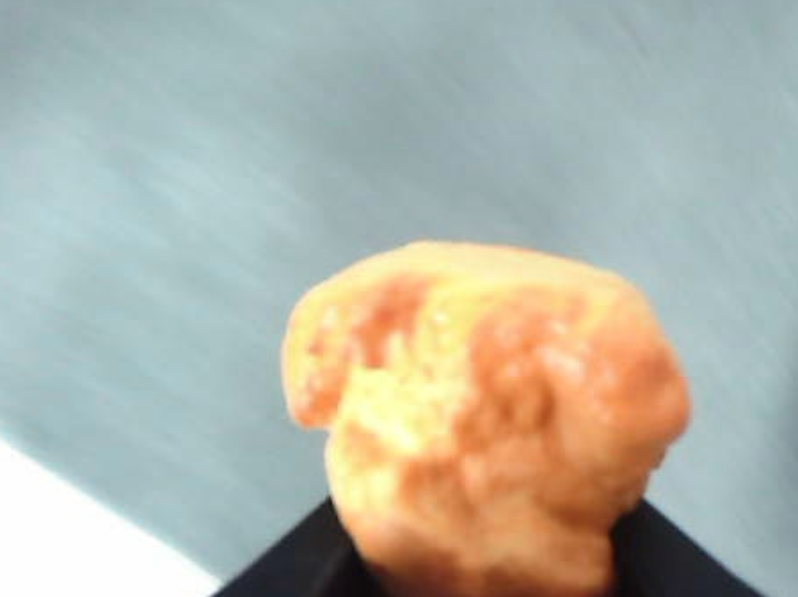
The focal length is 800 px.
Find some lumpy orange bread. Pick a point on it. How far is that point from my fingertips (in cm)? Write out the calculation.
Where the fingertips would meet: pixel (486, 481), depth ≈ 12.3 cm
Lumpy orange bread: pixel (494, 390), depth ≈ 8.3 cm
Forward = object depth − fingertip depth = 8.3 − 12.3 = -4.0 cm
Right of the fingertips ≈ 0.1 cm
Down from the fingertips ≈ -1.9 cm
Total distance = √(forward² + right² + down²) = √((-4.0)² + 0.1² + (-1.9)²) = 4.4 cm
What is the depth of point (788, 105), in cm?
28.6
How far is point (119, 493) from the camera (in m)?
0.37
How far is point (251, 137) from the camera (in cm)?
38.6
